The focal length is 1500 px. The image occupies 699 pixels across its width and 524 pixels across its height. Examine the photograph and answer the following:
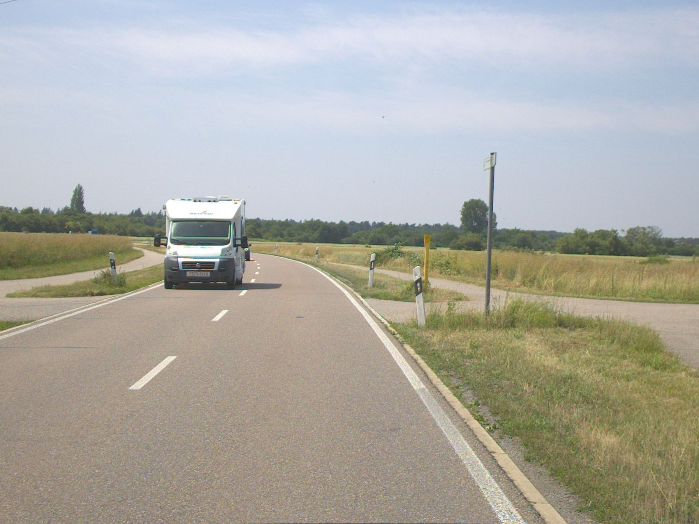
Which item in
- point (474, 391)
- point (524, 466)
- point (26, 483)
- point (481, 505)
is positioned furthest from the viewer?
point (474, 391)

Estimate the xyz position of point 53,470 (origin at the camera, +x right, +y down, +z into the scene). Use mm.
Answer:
(-1914, 1339, 9682)

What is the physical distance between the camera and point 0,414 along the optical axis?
41.4 feet

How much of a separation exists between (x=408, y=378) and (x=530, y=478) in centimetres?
647

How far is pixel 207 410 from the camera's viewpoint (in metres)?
13.1

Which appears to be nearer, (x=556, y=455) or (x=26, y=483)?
(x=26, y=483)

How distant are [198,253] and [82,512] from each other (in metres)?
36.0

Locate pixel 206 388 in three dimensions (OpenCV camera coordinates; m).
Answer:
(-1.43, 1.26, 14.99)

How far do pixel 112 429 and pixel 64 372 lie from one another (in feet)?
16.1

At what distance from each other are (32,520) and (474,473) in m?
3.05

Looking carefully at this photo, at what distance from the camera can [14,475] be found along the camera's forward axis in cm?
946

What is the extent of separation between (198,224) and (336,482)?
132 feet

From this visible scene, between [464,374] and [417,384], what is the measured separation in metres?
1.59

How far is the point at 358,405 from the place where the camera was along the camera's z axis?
13535 millimetres

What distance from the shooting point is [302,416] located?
12.6 meters

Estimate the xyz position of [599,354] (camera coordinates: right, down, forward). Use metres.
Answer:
(3.38, 1.25, 20.27)

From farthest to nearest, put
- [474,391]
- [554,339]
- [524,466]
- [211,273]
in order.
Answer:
[211,273], [554,339], [474,391], [524,466]

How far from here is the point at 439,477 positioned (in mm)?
9588

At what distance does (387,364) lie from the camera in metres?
17.7

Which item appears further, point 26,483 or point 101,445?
point 101,445

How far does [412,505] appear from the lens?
854 centimetres

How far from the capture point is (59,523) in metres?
7.84

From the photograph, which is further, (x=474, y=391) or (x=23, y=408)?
(x=474, y=391)
